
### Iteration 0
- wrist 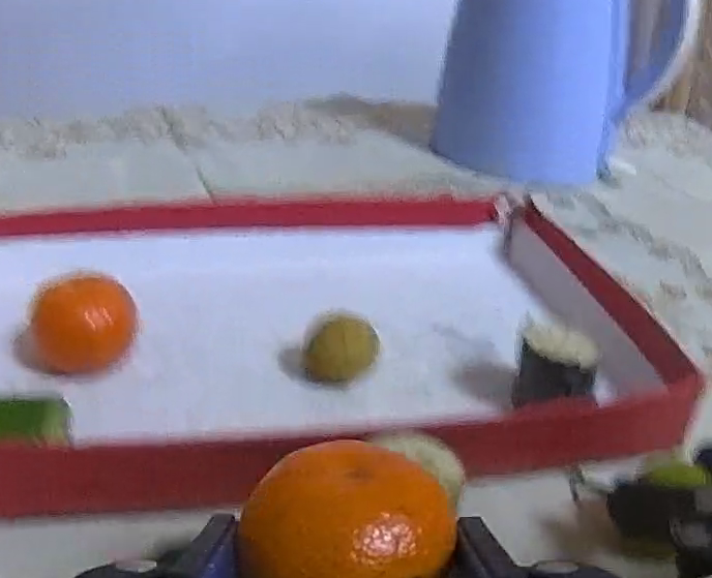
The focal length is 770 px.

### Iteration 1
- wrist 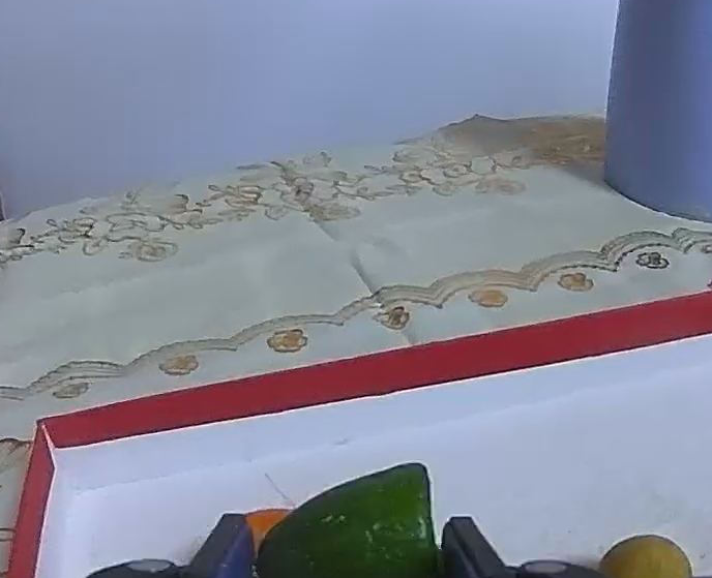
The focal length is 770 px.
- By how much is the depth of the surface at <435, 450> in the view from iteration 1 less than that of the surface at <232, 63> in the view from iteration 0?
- 0.915 metres
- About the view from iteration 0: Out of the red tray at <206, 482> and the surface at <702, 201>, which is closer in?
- The red tray at <206, 482>

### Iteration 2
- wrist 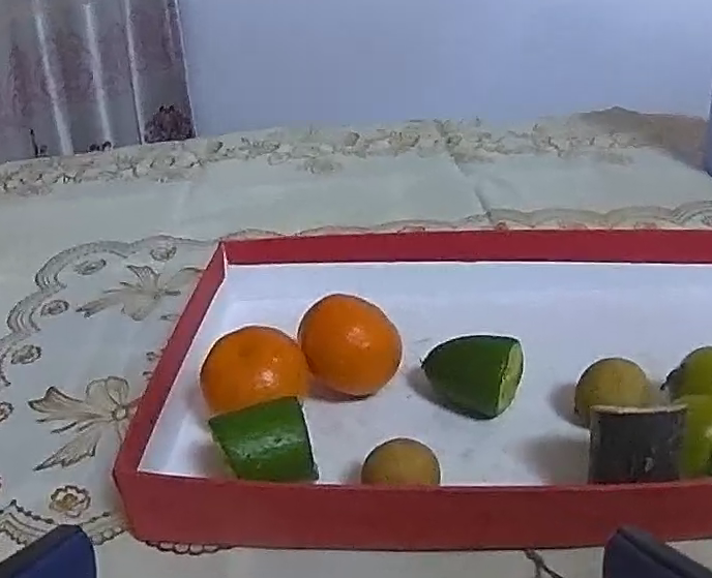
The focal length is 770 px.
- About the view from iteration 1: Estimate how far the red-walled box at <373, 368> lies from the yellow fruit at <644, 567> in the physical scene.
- 0.128 metres
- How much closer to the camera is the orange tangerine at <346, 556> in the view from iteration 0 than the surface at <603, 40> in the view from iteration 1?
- 0.904 metres
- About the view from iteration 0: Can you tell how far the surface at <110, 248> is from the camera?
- 0.381 metres
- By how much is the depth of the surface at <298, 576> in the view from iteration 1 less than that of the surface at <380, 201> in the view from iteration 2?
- 0.401 metres
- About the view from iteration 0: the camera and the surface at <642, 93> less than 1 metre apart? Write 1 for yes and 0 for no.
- 1
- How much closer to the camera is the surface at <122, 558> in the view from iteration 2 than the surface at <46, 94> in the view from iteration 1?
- 0.887 metres
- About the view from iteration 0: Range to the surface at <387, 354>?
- 0.341 metres
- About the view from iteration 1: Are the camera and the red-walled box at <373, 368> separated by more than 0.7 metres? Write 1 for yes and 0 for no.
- 0
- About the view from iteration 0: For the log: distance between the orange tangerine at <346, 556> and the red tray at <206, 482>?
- 0.117 metres
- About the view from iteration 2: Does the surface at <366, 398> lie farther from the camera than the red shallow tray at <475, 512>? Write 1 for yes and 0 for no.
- 1
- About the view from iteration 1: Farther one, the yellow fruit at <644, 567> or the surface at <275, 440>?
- The surface at <275, 440>
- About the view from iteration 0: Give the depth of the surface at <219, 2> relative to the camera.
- 1.156 metres
